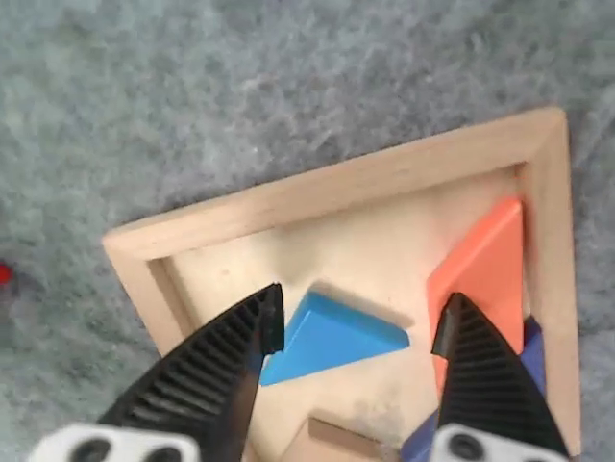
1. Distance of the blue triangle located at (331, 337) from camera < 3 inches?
no
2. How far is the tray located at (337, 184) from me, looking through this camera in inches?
4.3
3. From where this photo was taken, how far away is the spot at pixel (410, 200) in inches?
4.6
